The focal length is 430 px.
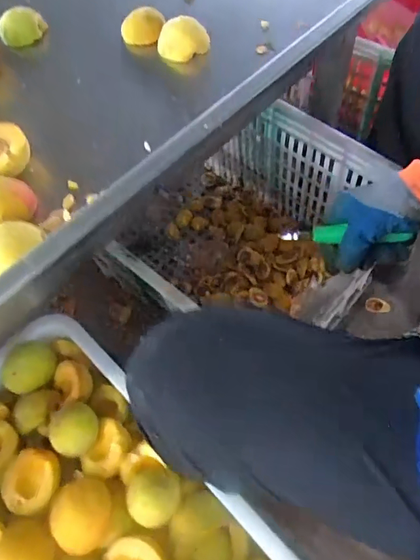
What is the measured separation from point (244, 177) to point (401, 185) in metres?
0.506

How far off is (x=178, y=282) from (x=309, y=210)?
0.280 metres

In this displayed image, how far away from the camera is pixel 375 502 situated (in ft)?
0.960

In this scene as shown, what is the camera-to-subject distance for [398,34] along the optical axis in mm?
979

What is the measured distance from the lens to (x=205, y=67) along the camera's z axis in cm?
55.4

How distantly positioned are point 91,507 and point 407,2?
108.9 cm

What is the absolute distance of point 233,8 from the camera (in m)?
0.780

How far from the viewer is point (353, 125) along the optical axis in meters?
0.913

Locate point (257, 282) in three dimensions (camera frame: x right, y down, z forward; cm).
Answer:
(9.3, 0.5, 79.3)

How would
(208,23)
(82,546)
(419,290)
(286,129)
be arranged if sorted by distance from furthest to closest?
(208,23) → (419,290) → (286,129) → (82,546)

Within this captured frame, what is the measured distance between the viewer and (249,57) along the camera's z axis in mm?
898

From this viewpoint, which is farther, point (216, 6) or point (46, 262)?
point (216, 6)

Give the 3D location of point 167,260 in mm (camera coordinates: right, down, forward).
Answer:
(-77, -38, 856)

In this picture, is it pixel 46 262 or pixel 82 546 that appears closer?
pixel 46 262

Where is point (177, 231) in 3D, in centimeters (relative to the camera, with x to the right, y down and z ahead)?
(-6.0, -10.0, 89.8)

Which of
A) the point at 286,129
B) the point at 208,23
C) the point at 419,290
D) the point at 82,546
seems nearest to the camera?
the point at 82,546

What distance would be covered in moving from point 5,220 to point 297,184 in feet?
1.656

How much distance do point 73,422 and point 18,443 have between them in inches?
2.84

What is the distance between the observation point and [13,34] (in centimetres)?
54.4

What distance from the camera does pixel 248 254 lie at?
80.5cm

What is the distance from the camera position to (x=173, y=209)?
2.997ft

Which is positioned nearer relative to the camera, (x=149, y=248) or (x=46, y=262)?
(x=46, y=262)

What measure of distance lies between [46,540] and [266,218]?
24.46 inches
